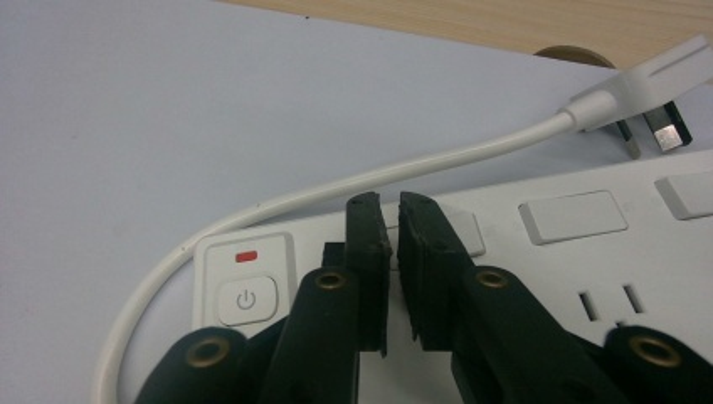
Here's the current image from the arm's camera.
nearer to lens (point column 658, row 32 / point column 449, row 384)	point column 449, row 384
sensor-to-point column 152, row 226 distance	6.1 inches
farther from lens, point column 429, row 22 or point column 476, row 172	point column 429, row 22
